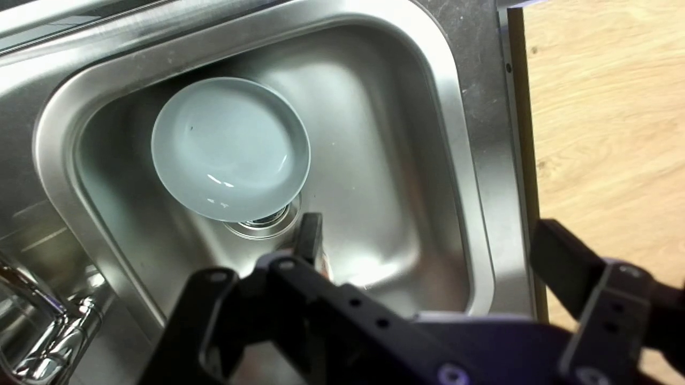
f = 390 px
Quick one: is the pale bowl at (229, 149) under 8 centimeters wide? Reply YES or NO.
NO
